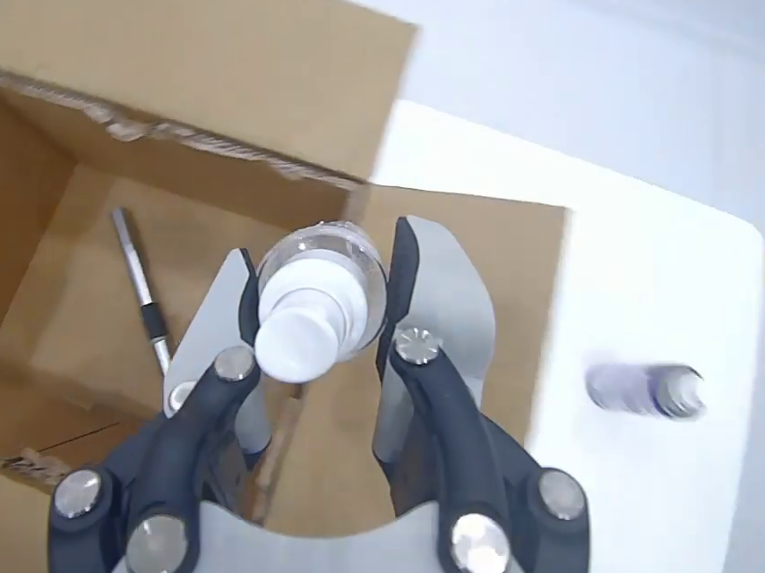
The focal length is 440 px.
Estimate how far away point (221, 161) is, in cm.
31.1
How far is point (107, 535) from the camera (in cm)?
6.5
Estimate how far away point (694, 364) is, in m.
0.416
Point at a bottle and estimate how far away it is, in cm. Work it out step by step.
Pixel: (640, 389)
Edge pixels: (645, 366), (645, 414)
Span in pixels = 414 - 366 = 48 px
Physical span ~ 3.9 cm
Distance from the camera = focal length * physical span / span in pixels = 440 * 3.9 / 48 = 35.8 cm
